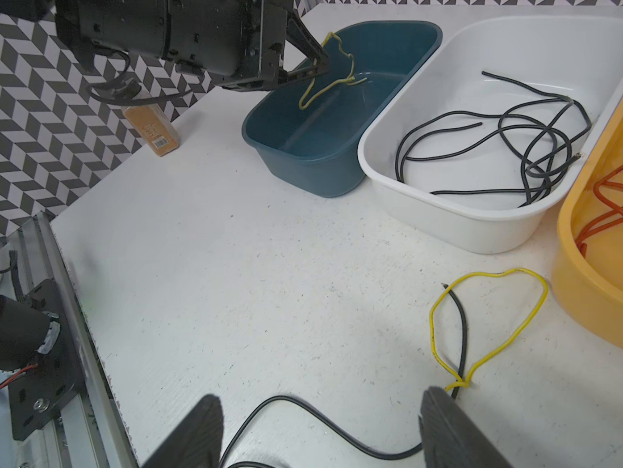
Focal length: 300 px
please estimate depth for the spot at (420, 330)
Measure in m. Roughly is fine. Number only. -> 0.25
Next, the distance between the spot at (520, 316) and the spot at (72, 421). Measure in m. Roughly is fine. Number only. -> 0.42
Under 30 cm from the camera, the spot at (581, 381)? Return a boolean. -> True
